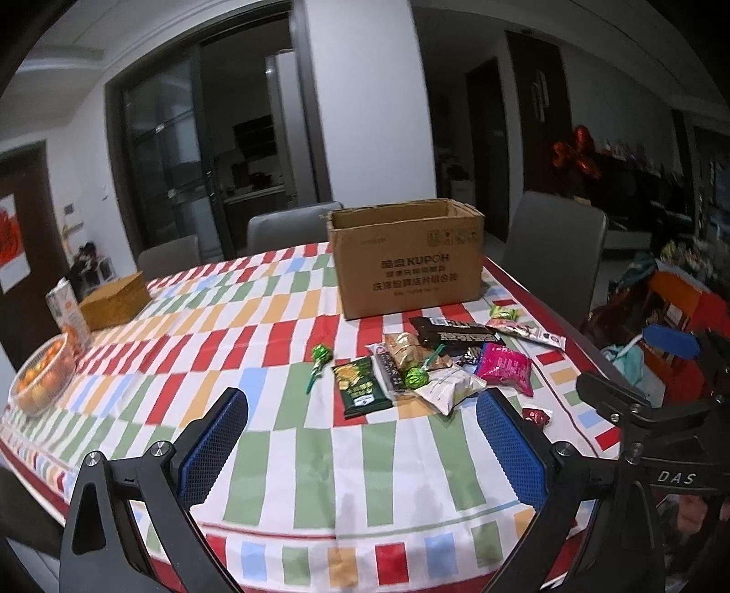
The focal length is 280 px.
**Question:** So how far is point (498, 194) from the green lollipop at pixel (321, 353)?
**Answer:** Roughly 317.6 cm

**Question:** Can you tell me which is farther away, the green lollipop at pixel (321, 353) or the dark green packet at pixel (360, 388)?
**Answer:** The green lollipop

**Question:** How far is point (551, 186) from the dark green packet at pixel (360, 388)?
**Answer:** Roughly 284.7 cm

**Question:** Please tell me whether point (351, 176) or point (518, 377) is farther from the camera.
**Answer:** Point (351, 176)

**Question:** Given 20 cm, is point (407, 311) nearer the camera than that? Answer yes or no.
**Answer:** No

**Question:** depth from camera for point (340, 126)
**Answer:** Roughly 128.0 cm

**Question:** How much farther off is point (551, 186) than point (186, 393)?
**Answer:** Roughly 172.7 cm

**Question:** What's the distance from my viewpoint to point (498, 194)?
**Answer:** Roughly 272.3 cm

